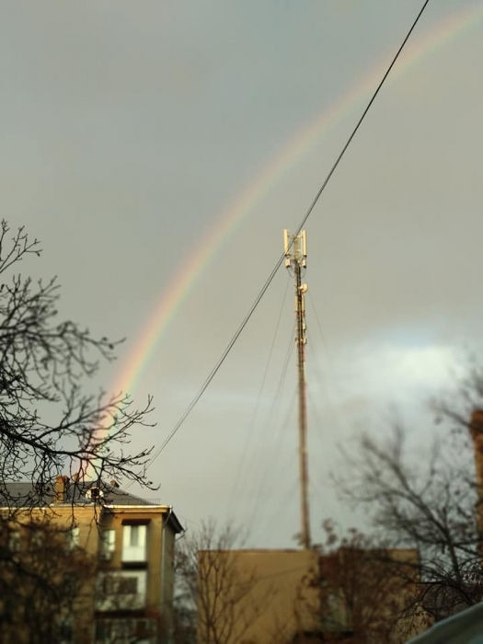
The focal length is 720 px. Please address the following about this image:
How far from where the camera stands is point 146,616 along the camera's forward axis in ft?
13.1

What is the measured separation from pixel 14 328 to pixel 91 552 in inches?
68.2

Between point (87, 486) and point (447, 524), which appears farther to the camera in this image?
point (447, 524)

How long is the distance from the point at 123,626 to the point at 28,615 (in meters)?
0.52

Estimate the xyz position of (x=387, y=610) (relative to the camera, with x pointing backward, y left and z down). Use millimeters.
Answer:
(-4516, -915, 1804)

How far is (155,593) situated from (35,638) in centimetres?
69

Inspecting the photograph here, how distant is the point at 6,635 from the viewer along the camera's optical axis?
362 cm

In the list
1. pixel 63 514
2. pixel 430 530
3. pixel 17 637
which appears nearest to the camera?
pixel 17 637

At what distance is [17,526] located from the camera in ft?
15.9

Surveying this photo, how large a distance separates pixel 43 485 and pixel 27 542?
4189mm

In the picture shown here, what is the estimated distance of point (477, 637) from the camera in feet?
14.0

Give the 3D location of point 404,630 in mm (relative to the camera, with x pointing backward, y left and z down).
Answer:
(-6355, -1433, 2717)

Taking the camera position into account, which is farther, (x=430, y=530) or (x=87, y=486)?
(x=430, y=530)

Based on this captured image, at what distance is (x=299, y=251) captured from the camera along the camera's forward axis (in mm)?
6023

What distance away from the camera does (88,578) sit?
4094 mm

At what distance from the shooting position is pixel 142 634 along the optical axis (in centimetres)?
396

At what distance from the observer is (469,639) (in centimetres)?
431

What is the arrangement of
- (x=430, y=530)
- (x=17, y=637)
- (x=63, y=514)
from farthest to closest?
(x=430, y=530) > (x=63, y=514) > (x=17, y=637)

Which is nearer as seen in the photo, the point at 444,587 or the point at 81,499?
the point at 81,499

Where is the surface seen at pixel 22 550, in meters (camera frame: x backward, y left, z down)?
(-4.23, 1.28, 1.34)

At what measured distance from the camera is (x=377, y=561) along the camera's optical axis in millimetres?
4262

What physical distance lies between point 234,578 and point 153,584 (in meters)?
0.46

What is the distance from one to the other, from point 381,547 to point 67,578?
1.86 metres
